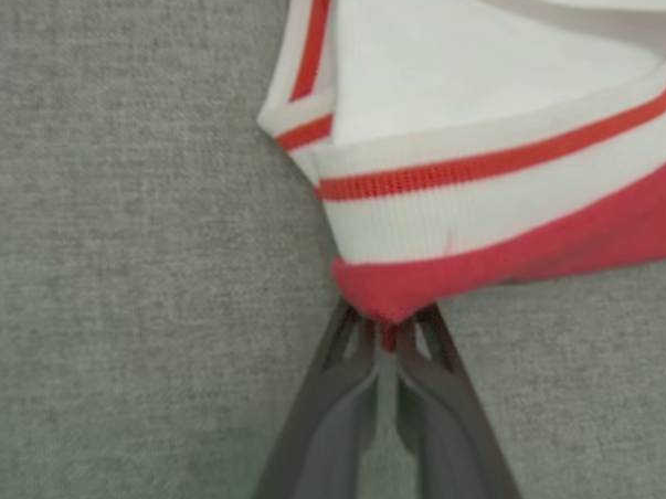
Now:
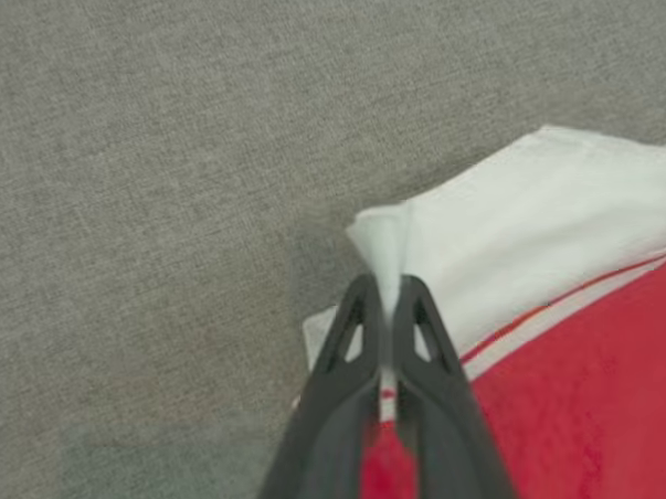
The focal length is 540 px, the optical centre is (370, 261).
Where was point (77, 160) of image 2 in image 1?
out of view
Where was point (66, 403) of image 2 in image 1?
out of view
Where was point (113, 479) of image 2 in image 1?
out of view
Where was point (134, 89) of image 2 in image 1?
out of view
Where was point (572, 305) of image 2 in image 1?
out of view
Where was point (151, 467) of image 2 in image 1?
out of view
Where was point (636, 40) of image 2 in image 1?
out of view
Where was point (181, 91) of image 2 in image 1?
out of view
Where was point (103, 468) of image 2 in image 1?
out of view
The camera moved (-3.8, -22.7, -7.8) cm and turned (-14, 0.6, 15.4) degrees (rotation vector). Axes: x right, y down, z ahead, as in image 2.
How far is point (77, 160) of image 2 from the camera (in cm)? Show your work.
In image 1: out of view, so can't triangulate
Depth ~ 17.5 cm
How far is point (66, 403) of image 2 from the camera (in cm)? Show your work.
In image 1: out of view, so can't triangulate
Depth ~ 16.5 cm
